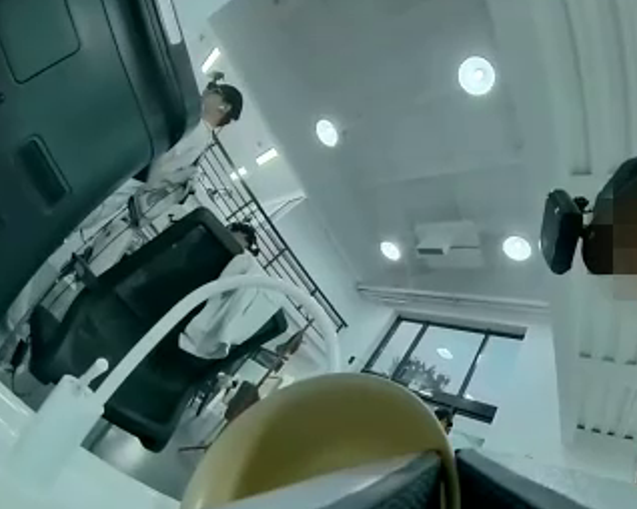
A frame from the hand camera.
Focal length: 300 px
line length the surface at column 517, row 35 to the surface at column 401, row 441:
180.5 centimeters
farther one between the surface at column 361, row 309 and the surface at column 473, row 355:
the surface at column 361, row 309
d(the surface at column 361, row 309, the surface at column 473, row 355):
257.7 centimeters
